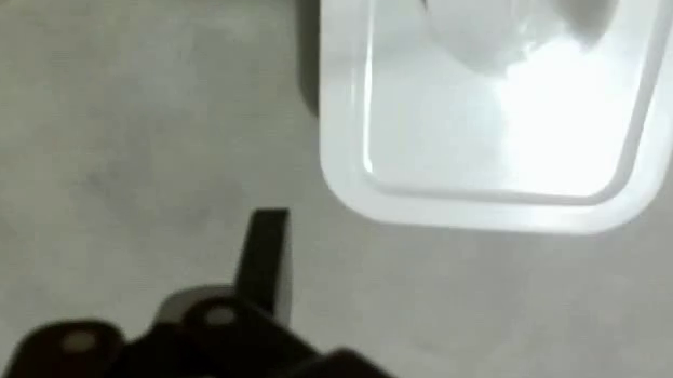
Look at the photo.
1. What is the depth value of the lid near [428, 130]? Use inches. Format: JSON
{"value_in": 10.7}
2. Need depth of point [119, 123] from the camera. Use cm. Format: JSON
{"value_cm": 28.4}
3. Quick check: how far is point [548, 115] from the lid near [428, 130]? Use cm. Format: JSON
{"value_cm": 4.1}
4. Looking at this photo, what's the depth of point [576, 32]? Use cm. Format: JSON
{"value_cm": 24.9}
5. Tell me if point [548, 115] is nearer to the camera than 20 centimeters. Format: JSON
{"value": false}
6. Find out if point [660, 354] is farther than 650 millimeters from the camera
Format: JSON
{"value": false}
